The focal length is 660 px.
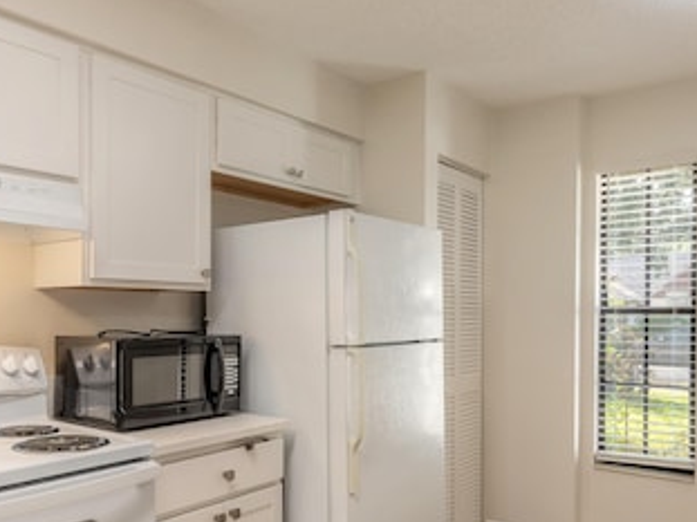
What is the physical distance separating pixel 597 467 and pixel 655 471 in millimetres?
295

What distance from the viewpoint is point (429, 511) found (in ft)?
9.41

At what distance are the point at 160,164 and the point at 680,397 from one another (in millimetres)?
2816

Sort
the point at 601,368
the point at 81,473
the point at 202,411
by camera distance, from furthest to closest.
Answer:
the point at 601,368
the point at 202,411
the point at 81,473

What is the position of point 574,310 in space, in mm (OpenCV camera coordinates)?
(1234, 281, 3663)

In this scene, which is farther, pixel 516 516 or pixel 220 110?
pixel 516 516

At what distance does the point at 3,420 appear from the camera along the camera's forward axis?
2.15m

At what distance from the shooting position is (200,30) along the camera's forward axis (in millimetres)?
2656

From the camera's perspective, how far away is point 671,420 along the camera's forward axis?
136 inches

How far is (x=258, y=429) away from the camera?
2364 mm

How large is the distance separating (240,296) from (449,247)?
1333 mm

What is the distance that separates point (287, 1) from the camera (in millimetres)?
2633

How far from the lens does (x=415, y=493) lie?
2.78 meters

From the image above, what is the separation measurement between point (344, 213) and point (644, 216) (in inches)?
77.1

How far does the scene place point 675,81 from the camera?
11.7 feet

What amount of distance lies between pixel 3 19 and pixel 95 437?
4.33 ft

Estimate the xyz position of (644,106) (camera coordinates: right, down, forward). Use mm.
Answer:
(1570, -810, 3653)

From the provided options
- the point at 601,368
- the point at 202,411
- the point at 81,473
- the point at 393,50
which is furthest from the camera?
the point at 601,368

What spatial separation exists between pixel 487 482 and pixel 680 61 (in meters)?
2.45

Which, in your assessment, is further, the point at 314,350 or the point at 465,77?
the point at 465,77

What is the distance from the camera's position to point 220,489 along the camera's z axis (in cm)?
221

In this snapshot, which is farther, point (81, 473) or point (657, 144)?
point (657, 144)

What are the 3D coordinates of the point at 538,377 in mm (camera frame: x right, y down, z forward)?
(1069, 667, 3735)
